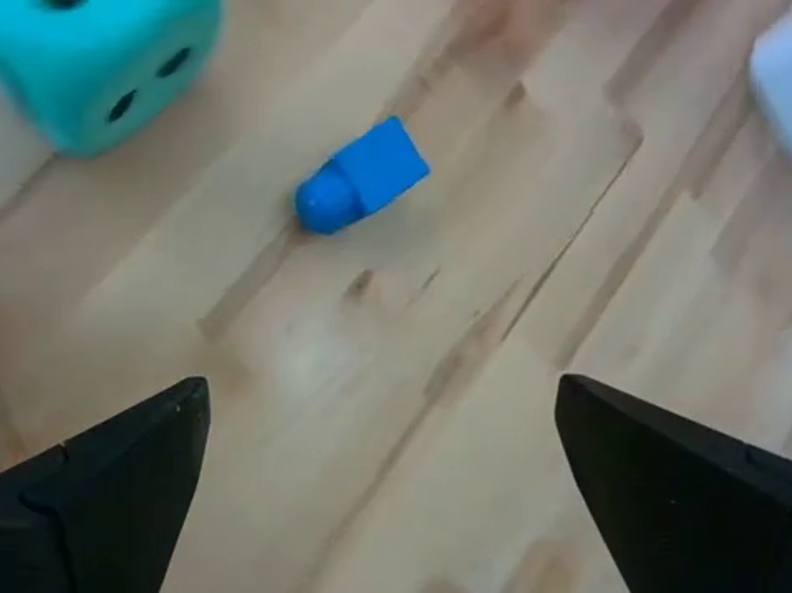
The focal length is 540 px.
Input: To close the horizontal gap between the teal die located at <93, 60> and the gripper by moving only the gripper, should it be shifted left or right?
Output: left
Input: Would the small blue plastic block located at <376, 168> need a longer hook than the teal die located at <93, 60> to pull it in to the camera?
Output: yes
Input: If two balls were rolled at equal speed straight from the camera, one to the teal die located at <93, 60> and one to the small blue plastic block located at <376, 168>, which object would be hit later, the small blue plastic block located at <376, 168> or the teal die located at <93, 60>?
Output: the small blue plastic block
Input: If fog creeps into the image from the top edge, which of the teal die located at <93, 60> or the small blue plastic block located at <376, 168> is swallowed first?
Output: the teal die
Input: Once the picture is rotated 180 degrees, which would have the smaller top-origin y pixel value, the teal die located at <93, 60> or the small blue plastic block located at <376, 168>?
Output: the small blue plastic block
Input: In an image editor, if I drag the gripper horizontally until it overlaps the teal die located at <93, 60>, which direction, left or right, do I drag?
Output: left
